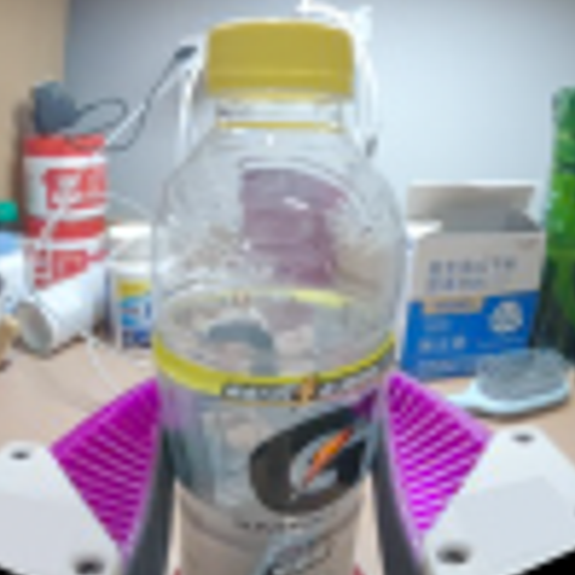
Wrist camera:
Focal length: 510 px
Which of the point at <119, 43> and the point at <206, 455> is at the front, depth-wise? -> point at <206, 455>
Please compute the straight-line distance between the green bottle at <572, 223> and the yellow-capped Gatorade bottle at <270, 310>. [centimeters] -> 42
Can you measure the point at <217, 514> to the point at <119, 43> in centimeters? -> 65
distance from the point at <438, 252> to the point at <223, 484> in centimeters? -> 31
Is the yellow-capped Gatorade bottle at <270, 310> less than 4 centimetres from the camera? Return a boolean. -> false
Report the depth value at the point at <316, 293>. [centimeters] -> 10
